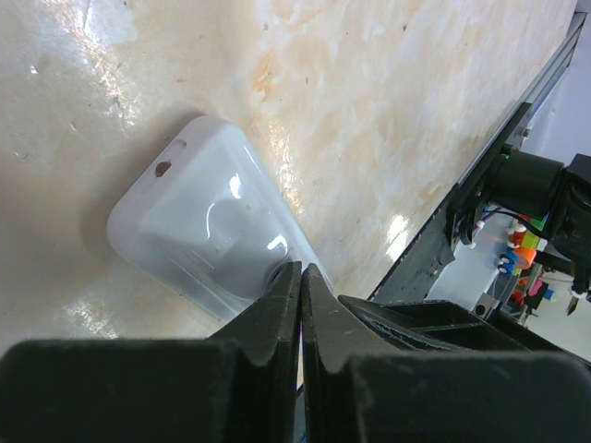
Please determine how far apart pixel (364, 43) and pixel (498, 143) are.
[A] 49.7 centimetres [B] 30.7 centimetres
[B]
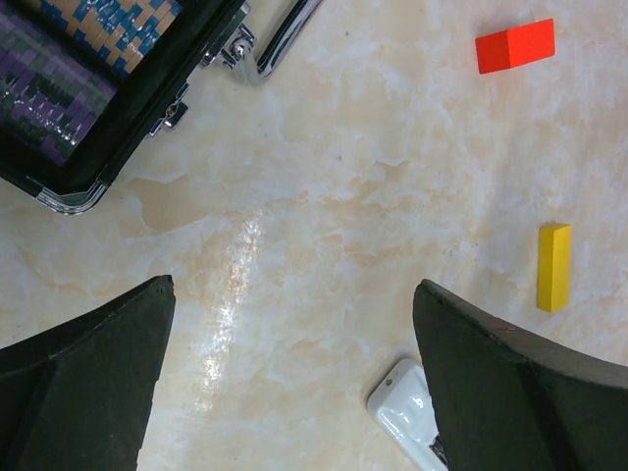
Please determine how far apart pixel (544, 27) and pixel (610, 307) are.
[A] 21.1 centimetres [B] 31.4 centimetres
[B]
